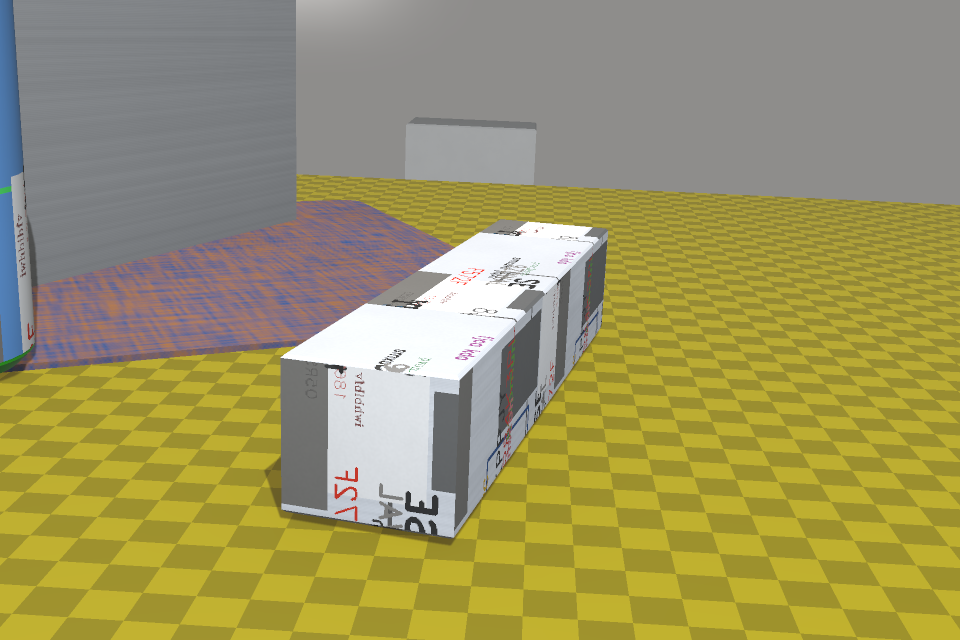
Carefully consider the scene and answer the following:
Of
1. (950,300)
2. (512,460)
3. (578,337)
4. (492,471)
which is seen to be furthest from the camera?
(950,300)

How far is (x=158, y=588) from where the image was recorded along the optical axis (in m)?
0.23

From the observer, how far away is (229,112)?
54.4 cm

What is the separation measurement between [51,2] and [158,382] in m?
0.18

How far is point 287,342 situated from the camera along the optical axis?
0.39m

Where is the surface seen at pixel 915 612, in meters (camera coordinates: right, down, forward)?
(0.088, 0.059, 0.230)

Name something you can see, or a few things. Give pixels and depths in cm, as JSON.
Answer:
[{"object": "box", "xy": [438, 378], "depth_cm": 23.9}]

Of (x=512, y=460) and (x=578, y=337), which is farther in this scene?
(x=578, y=337)

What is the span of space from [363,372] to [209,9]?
1.087 feet

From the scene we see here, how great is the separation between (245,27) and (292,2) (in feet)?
0.14

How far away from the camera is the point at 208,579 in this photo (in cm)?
23.1

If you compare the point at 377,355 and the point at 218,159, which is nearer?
the point at 377,355

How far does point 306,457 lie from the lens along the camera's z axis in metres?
0.25

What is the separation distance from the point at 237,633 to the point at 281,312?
0.734ft

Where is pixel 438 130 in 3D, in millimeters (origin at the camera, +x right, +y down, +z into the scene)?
(-106, -485, 2912)

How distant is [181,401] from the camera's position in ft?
1.09

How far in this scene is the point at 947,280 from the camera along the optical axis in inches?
21.08

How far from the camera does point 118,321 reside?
405mm
